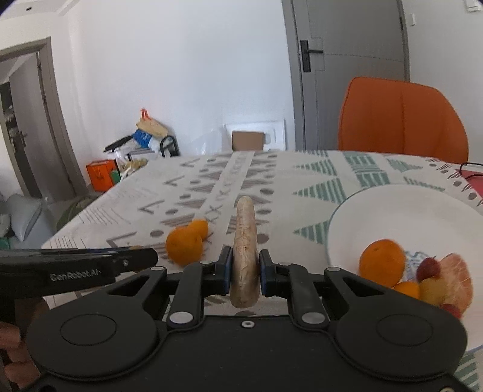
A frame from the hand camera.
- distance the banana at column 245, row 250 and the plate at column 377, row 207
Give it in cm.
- 16.8 cm
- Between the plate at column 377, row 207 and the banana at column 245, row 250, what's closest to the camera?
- the banana
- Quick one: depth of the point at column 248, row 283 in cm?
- 10.6 cm
